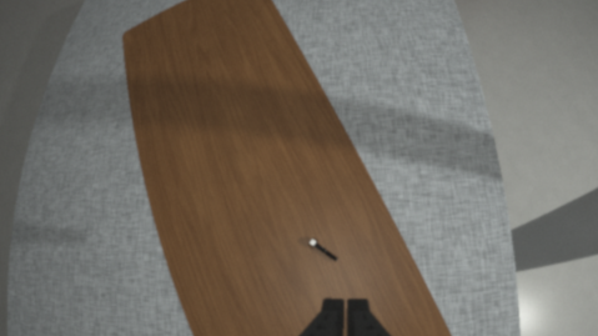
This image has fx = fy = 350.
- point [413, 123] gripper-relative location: Right: 69 millimetres, up: 118 millimetres, forward: 210 millimetres.
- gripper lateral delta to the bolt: Left: 22 millimetres.
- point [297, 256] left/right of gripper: Left.
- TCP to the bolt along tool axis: 166 millimetres.
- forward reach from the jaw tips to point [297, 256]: 169 millimetres.
